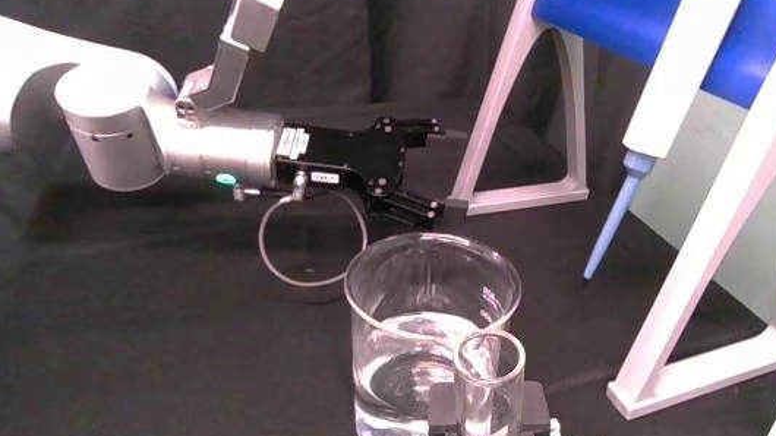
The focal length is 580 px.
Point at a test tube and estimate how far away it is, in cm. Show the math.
Pixel: (480, 410)
Endpoints: (459, 423), (520, 423)
Size in pixels = 520 − 459 = 61 px
Real size ≈ 1.5 cm
Distance = focal length × real size ÷ size in pixels = 580 × 1.5 ÷ 61 = 14.3 cm
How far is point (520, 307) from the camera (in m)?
0.495
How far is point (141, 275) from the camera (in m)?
0.488
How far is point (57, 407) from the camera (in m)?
0.368
